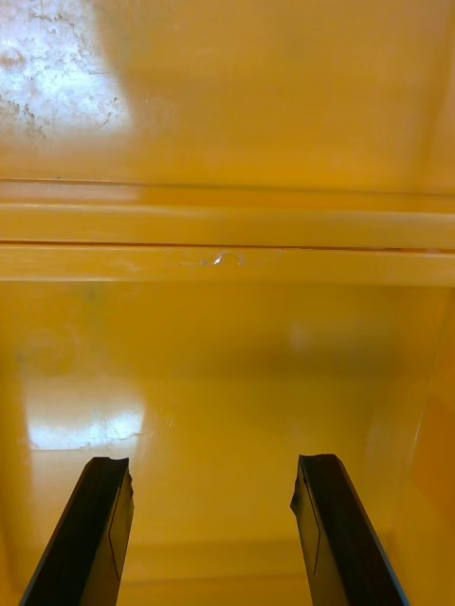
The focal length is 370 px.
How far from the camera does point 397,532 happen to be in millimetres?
294

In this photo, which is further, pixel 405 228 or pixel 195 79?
pixel 195 79

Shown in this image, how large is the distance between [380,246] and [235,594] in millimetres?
306

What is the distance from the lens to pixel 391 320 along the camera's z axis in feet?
0.77

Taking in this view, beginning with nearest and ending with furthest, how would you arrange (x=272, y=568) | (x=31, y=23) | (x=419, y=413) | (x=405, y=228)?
(x=405, y=228), (x=31, y=23), (x=419, y=413), (x=272, y=568)

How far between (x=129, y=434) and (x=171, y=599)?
159mm

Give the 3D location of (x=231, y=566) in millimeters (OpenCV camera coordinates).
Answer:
(11, 219, 296)

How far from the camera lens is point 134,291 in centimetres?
21.7

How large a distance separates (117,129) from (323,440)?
0.24 meters

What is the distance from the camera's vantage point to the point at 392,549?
0.30 meters

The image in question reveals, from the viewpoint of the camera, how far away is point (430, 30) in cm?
18.6

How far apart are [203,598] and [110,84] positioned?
37.0 cm

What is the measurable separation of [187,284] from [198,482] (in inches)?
5.87

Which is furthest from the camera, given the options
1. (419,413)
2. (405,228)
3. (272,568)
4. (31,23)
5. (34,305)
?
(272,568)

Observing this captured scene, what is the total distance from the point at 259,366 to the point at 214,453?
0.07 meters

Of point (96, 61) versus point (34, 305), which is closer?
point (96, 61)

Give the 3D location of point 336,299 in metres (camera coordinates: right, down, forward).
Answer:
(0.072, 0.004, 0.228)

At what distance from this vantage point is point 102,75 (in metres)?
0.18

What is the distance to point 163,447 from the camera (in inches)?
9.99

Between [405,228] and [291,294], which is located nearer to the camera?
[405,228]

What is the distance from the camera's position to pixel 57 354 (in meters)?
0.23

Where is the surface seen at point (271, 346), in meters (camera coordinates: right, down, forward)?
(0.033, 0.033, 0.235)

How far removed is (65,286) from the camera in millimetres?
213
